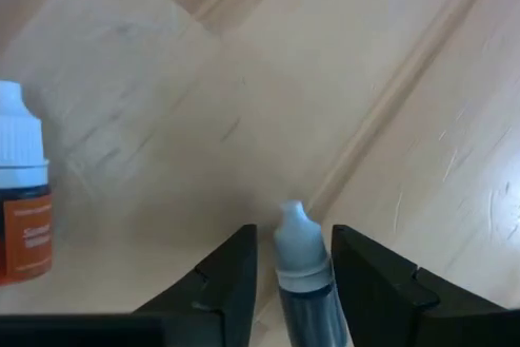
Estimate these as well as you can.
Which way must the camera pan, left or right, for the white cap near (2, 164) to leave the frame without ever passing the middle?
Right
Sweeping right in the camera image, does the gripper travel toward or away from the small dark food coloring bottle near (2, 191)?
Away from
